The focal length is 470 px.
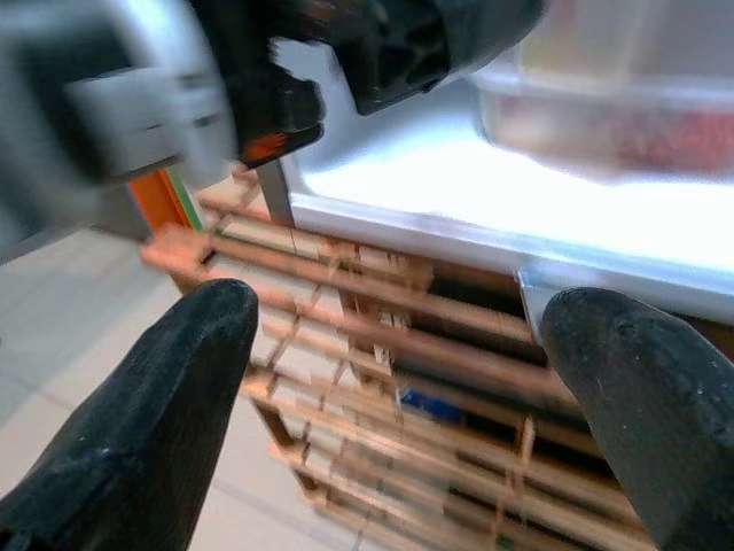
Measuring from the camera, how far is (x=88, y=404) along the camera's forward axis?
0.061 metres

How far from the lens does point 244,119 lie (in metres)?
0.120

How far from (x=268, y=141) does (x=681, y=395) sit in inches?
4.48

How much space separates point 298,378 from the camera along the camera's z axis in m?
0.478

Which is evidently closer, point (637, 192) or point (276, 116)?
point (276, 116)

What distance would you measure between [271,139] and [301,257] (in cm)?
20.9

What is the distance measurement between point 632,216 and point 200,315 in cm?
24.8

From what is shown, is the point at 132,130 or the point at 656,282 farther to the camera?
the point at 656,282

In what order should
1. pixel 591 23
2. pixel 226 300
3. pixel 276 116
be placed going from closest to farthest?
pixel 226 300 → pixel 276 116 → pixel 591 23

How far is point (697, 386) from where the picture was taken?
0.202ft

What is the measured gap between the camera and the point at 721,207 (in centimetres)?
24.5

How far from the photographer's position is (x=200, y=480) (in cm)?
7.1

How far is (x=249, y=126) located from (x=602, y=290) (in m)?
0.094

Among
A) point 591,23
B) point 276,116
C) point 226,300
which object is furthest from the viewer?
point 591,23

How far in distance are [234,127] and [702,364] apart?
0.109 meters

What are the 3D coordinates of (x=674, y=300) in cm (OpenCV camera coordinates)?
(15.6, 1.6, 23.0)

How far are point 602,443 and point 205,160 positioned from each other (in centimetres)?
10.4

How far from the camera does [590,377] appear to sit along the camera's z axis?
85 mm

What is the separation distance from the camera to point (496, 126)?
299 mm

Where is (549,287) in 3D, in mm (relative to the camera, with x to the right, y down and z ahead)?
(103, 10, 255)

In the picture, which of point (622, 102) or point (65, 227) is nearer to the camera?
point (65, 227)

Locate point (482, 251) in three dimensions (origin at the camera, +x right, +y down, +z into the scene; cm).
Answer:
(6.7, -1.0, 26.4)

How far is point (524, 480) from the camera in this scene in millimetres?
372
